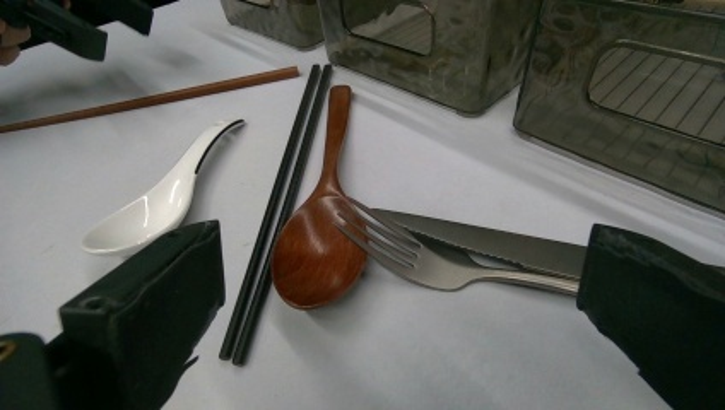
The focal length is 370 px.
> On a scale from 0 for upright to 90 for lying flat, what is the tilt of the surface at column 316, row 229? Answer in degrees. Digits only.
82
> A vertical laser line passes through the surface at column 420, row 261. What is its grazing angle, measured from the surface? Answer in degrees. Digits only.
78
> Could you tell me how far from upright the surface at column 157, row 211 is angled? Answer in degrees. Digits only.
87
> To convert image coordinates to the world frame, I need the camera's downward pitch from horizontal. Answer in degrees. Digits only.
46
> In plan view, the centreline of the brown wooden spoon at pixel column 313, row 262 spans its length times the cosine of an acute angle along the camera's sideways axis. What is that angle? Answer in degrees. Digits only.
86
